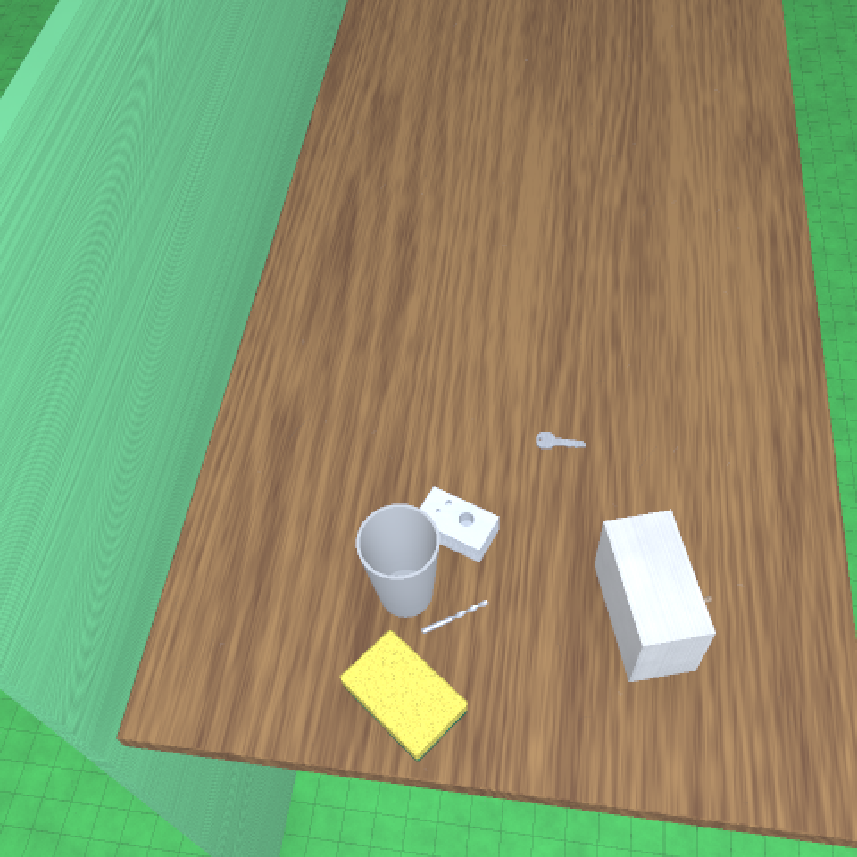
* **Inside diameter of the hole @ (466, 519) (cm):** 1.6
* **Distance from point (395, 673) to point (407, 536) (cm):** 12.8
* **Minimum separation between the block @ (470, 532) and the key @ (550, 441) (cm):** 10.9
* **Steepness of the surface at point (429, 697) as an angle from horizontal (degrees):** 0
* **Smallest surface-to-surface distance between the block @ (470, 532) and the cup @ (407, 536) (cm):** 3.4
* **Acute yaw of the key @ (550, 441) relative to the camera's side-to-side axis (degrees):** 11
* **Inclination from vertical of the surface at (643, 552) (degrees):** 90
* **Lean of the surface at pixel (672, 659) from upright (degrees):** 0
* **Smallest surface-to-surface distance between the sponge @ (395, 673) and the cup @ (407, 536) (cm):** 2.1
